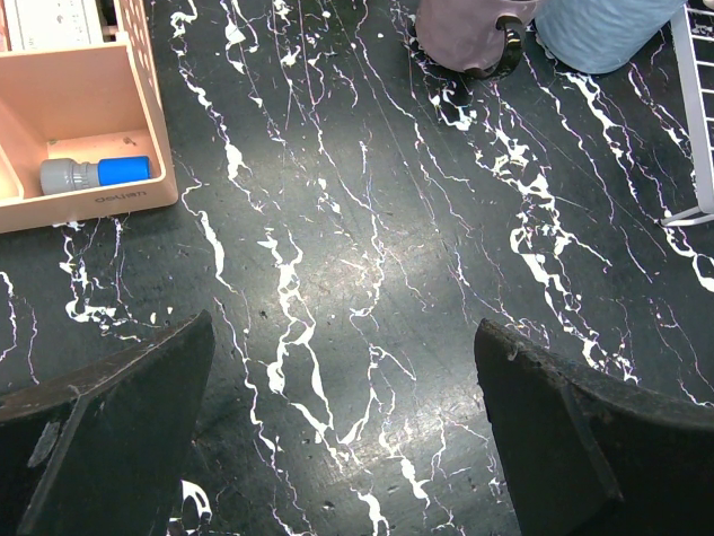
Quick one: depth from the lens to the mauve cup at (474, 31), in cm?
32.8 centimetres
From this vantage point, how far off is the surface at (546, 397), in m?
0.094 metres
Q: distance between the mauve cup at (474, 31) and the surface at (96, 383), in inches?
13.5 inches
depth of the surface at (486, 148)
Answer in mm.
371 millimetres
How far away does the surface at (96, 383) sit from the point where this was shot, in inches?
3.4 inches
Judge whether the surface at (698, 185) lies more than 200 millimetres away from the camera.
yes
